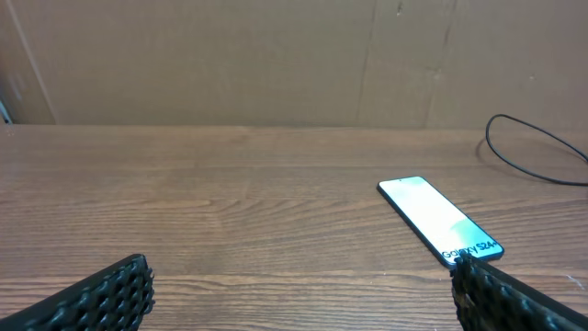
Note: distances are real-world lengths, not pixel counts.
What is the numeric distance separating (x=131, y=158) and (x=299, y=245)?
1.095 ft

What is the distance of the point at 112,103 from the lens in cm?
60.7

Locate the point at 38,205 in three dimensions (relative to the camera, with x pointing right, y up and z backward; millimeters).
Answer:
(-330, -51, -379)

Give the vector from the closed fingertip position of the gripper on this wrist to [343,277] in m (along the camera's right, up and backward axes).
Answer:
(0.049, -0.077, -0.201)

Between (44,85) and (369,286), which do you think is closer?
(369,286)

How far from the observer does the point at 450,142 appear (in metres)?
0.572

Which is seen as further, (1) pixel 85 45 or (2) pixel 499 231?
(1) pixel 85 45

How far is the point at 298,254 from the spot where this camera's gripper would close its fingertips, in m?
0.234

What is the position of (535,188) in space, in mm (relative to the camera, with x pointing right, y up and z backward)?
(362, -33, -446)

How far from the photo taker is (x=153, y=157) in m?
0.494

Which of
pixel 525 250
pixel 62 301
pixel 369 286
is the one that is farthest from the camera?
pixel 525 250

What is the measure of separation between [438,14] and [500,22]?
4.64 inches

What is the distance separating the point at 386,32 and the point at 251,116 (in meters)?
0.304

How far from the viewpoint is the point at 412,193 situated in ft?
1.344

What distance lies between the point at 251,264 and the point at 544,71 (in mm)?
673

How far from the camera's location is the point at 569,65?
583 millimetres

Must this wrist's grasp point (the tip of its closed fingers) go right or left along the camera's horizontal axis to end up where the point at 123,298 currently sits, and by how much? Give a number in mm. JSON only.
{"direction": "left", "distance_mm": 47}

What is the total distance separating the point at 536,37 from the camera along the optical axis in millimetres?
553

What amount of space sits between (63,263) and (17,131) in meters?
0.434

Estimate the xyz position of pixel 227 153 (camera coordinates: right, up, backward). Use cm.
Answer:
(-11.6, 2.2, -51.6)

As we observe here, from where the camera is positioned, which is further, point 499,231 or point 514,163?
point 514,163

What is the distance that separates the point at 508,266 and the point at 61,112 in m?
0.812

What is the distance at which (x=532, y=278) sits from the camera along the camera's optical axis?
301 millimetres

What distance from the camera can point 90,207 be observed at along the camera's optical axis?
1.240 ft

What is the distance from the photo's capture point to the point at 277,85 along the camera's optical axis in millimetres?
590

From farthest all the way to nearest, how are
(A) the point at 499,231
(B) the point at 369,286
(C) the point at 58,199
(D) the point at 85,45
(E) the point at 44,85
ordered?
(E) the point at 44,85
(D) the point at 85,45
(C) the point at 58,199
(A) the point at 499,231
(B) the point at 369,286

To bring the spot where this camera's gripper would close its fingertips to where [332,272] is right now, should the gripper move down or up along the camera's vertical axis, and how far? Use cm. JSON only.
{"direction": "down", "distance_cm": 7.4}
